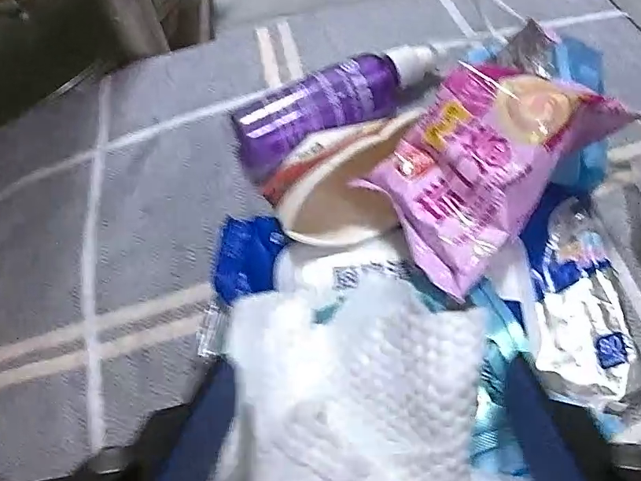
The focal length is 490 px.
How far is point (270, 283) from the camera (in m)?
0.185
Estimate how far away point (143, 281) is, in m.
0.216
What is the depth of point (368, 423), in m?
0.120
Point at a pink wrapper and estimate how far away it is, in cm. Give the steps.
Pixel: (466, 180)
Opposite edges: (436, 99), (538, 200)
Size in pixels = √((538 − 436)² + (200 − 99)²) = 144 px
Real size ≈ 5.0 cm
Depth = focal length × real size / size in pixels = 490 × 5.0 / 144 = 17.0 cm
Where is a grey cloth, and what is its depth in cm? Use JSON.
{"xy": [77, 227], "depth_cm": 23.4}
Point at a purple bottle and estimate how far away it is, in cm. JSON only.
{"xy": [356, 91], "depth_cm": 23.7}
